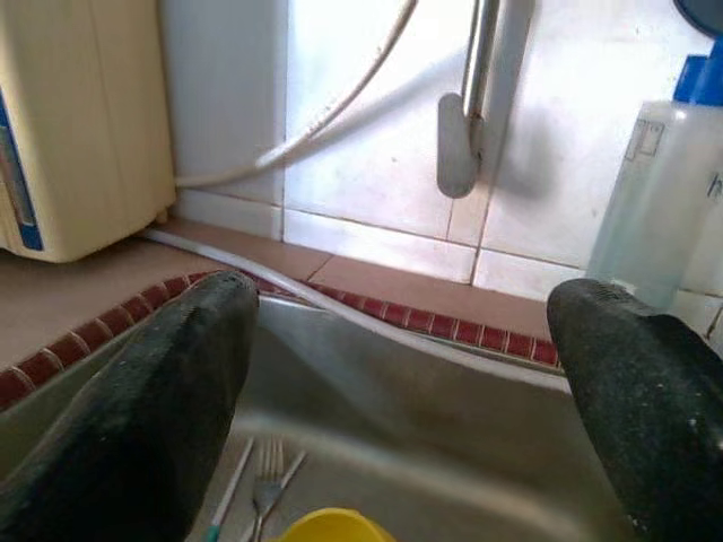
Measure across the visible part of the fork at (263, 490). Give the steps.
Real span ≈ 2.2 cm
Edge pixels: (254, 489), (280, 492)
Apparent span = √((280 − 254)² + (492 − 489)²) = 26 px
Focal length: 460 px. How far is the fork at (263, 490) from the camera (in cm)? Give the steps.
Distance = focal length × real span / apparent span = 460 × 2.2 / 26 = 38.9 cm
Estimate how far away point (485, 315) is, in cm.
36.7
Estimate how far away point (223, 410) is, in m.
0.079
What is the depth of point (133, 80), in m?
0.362
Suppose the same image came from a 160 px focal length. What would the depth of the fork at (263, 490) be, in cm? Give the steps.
Distance = focal length × real span / apparent span = 160 × 2.2 / 26 = 13.5 cm
